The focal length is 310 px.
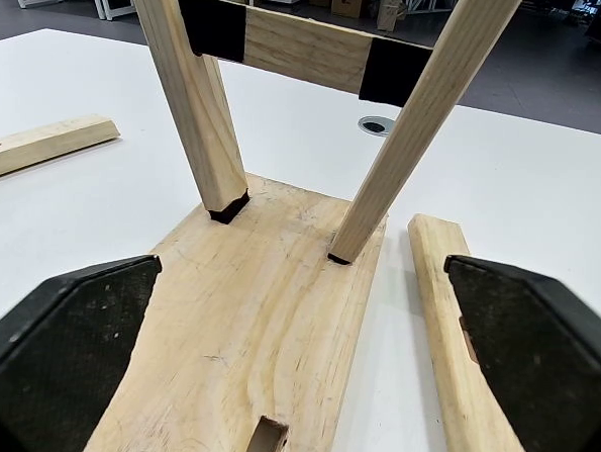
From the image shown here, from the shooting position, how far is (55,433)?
5.5cm

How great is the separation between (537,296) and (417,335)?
0.446 ft

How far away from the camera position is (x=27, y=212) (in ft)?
0.813

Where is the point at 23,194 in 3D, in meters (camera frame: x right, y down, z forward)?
(-0.232, -0.026, 0.263)

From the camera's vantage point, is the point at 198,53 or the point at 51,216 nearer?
the point at 198,53

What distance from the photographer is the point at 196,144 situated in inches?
7.50

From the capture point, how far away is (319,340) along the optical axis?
15.4 cm

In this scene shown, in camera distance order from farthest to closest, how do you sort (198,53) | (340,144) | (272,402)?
(340,144)
(198,53)
(272,402)

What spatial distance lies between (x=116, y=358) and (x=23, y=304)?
0.024m

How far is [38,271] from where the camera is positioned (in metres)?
0.209

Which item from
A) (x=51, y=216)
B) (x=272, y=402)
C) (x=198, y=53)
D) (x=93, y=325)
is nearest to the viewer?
(x=93, y=325)

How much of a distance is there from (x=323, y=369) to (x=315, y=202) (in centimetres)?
13.3

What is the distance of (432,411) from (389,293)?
75 mm

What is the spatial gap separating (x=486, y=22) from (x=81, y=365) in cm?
17.0

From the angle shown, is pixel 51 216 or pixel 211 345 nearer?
pixel 211 345

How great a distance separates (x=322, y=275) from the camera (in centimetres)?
18.6

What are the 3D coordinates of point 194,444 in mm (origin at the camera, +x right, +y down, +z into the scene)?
(-43, 89, 120)

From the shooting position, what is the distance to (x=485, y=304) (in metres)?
0.073

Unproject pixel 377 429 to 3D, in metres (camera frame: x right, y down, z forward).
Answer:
(0.038, 0.100, 0.145)

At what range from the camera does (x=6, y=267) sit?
0.208 m

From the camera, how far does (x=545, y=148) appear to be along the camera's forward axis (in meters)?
0.388

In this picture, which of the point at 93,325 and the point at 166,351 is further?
the point at 166,351

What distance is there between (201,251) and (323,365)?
104 mm
